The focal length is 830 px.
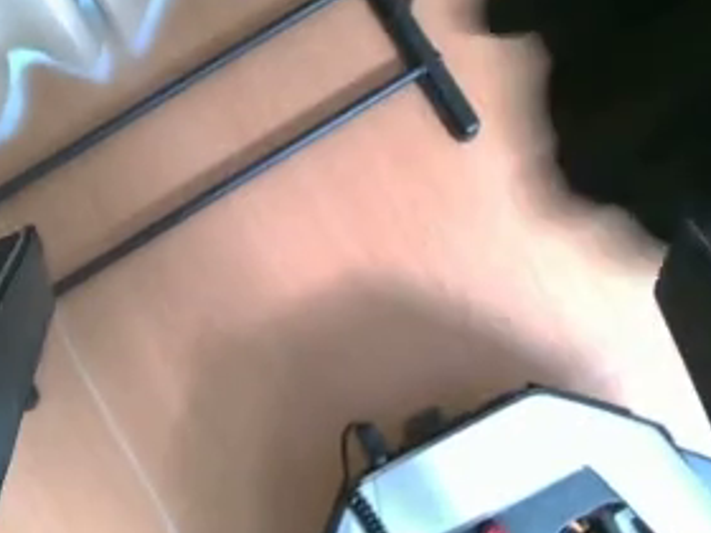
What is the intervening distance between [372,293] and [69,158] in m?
0.484

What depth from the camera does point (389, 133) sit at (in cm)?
121.8

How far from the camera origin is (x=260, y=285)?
119.0cm

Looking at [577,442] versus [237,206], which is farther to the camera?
[237,206]

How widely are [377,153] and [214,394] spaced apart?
1.376ft

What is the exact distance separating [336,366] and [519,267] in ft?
0.972

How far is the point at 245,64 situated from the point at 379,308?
1.349 feet

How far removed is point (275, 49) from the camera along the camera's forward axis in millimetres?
1229

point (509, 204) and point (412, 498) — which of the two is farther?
point (509, 204)

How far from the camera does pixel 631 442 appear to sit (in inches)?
37.08

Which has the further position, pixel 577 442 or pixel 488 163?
pixel 488 163

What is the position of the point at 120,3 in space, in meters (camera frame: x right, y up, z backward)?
(-0.318, 0.355, -1.106)

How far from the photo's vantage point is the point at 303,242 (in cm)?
119.8

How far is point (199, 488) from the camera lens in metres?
1.150

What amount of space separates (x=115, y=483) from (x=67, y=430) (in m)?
0.103

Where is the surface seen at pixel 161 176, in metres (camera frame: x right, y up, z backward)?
(-0.287, 0.132, -1.204)

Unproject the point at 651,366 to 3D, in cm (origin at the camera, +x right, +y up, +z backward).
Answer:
(41.3, -14.2, -119.2)

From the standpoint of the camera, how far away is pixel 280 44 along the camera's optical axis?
123.0cm

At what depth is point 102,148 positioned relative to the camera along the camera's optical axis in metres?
1.206

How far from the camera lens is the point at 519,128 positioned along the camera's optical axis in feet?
4.017

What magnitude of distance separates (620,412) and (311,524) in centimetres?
45.5
